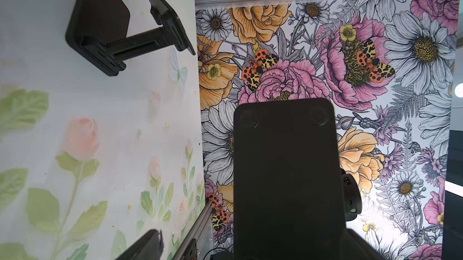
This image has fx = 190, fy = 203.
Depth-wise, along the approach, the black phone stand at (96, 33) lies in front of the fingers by 21.0 cm.
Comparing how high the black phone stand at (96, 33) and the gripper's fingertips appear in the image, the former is higher.
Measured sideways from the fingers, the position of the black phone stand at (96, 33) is 20.3 cm to the left.
